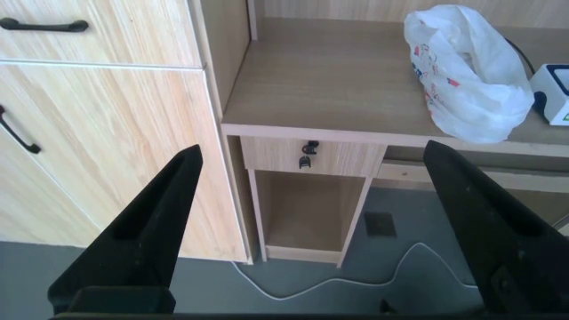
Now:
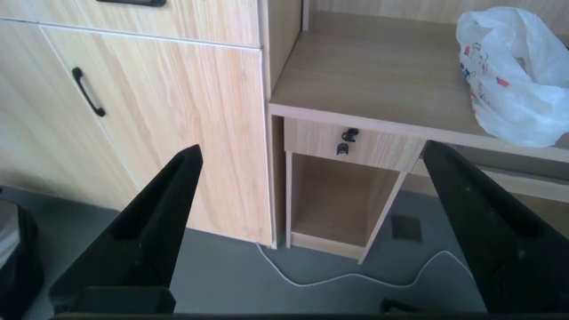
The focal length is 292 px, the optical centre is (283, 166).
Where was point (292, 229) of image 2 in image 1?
[267, 243]
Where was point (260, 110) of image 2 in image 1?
[214, 131]
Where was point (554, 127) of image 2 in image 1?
[505, 123]
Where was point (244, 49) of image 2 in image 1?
[185, 70]
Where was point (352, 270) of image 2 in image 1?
[332, 275]
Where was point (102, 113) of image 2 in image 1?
[37, 149]
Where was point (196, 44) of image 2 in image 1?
[132, 68]
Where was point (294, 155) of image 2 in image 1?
[257, 171]
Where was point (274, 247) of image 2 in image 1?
[250, 263]
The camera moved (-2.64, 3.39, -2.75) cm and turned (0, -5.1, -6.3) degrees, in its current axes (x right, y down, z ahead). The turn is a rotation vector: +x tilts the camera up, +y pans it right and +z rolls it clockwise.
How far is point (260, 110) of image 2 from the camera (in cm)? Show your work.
Match in image 1: (214, 131)
Lens distortion: small
Corrected for the turn = (214, 131) rotated by (0, 5.1, 6.3) degrees = (245, 126)
Parallax in y = 126 − 110 = 16 px
Pixels from centre = 126 − 166 = -40 px
Depth = (focal length × move down − pixels from centre × move ahead) ÷ parallax = (292 × 3.39 − (-40) × (-2.75)) ÷ 16 = (989.88 − 110) ÷ 16 = 879.88 ÷ 16 = 55.0 cm
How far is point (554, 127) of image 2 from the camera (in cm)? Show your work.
Match in image 1: (505, 123)
Lens distortion: small
Corrected for the turn = (505, 123) rotated by (0, 5.1, 6.3) degrees = (553, 148)
Parallax in y = 148 − 127 = 21 px
Pixels from centre = 148 − 166 = -18 px
Depth = (focal length × move down − pixels from centre × move ahead) ÷ parallax = (292 × 3.39 − (-18) × (-2.75)) ÷ 21 = (989.88 − 49.5) ÷ 21 = 940.38 ÷ 21 = 44.8 cm
